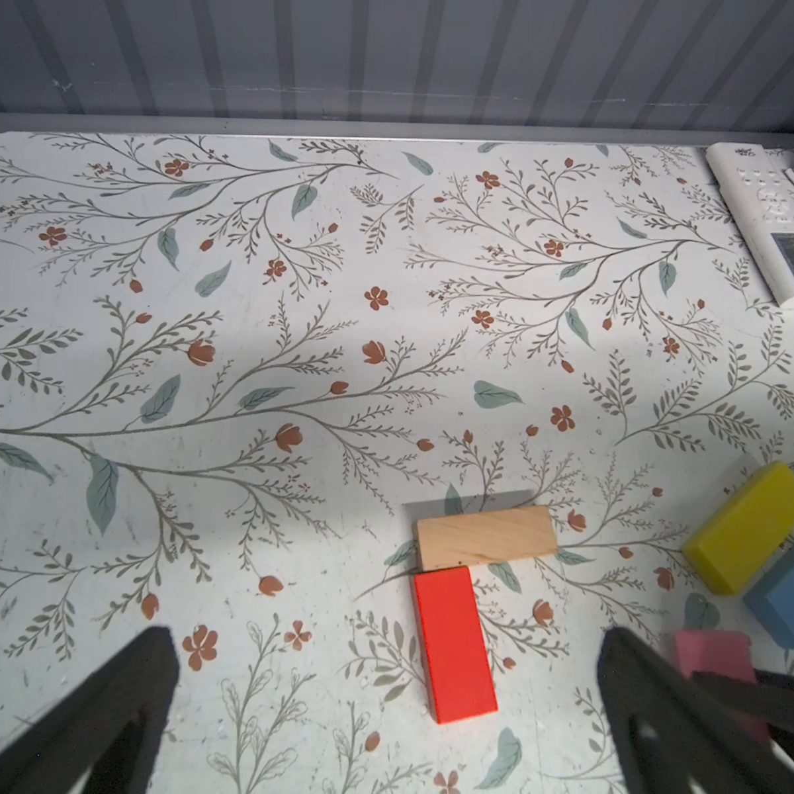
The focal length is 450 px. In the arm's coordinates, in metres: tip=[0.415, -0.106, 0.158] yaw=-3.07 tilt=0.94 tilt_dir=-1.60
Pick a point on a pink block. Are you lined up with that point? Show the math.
Pink block: at (709, 652)
Where the gripper would land if lowered straight down: (345, 640)
Gap right in the image ≈ 0.173 m
Gap up in the image ≈ -0.004 m
Image right, in the arm's axes = (cos(yaw), sin(yaw)) = (cos(-3.07), sin(-3.07)) = (-0.997, -0.072)
Image up, in the arm's axes = (-sin(yaw), cos(yaw)) = (0.072, -0.997)
Move = gap right * image right + gap up * image up = 0.173 * (-0.997, -0.072) + (-0.004) * (0.072, -0.997) = (-0.173, -0.008) m
Goal = tip + move = (0.415, -0.106) + (-0.173, -0.008) = (0.242, -0.114) m
Distance to move = sqrt((-0.173)^2 + (-0.008)^2) = 0.173 m
Lined up (within 0.02 m)? 0.173 >= 0.02, so no
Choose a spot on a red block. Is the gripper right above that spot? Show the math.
Red block: at (462, 690)
Where the gripper would land if lowered straight down: (345, 640)
Gap right in the image ≈ 0.054 m
Gap up in the image ≈ -0.019 m
Image right, in the arm's axes = (cos(yaw), sin(yaw)) = (cos(-3.07), sin(-3.07)) = (-0.997, -0.072)
Image up, in the arm's axes = (-sin(yaw), cos(yaw)) = (0.072, -0.997)
Move = gap right * image right + gap up * image up = 0.054 * (-0.997, -0.072) + (-0.019) * (0.072, -0.997) = (-0.055, 0.015) m
Goal = tip + move = (0.415, -0.106) + (-0.055, 0.015) = (0.360, -0.091) m
Distance to move = sqrt((-0.055)^2 + 0.015^2) = 0.057 m
Lined up (within 0.02 m)? 0.057 >= 0.02, so no
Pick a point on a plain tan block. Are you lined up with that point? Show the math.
Plain tan block: at (501, 536)
Where the gripper would land if lowered straight down: (345, 640)
Gap right in the image ≈ 0.080 m
Gap up in the image ≈ 0.046 m
Image right, in the arm's axes = (cos(yaw), sin(yaw)) = (cos(-3.07), sin(-3.07)) = (-0.997, -0.072)
Image up, in the arm's axes = (-sin(yaw), cos(yaw)) = (0.072, -0.997)
Move = gap right * image right + gap up * image up = 0.080 * (-0.997, -0.072) + 0.046 * (0.072, -0.997) = (-0.076, -0.052) m
Goal = tip + move = (0.415, -0.106) + (-0.076, -0.052) = (0.339, -0.158) m
Distance to move = sqrt((-0.076)^2 + (-0.052)^2) = 0.092 m
Lined up (within 0.02 m)? 0.092 >= 0.02, so no
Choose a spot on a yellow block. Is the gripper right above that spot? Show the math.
Yellow block: at (749, 527)
Where the gripper would land if lowered straight down: (345, 640)
Gap right in the image ≈ 0.230 m
Gap up in the image ≈ 0.055 m
Image right, in the arm's axes = (cos(yaw), sin(yaw)) = (cos(-3.07), sin(-3.07)) = (-0.997, -0.072)
Image up, in the arm's axes = (-sin(yaw), cos(yaw)) = (0.072, -0.997)
Move = gap right * image right + gap up * image up = 0.230 * (-0.997, -0.072) + 0.055 * (0.072, -0.997) = (-0.225, -0.071) m
Goal = tip + move = (0.415, -0.106) + (-0.225, -0.071) = (0.190, -0.177) m
Distance to move = sqrt((-0.225)^2 + (-0.071)^2) = 0.236 m
Lined up (within 0.02 m)? 0.236 >= 0.02, so no
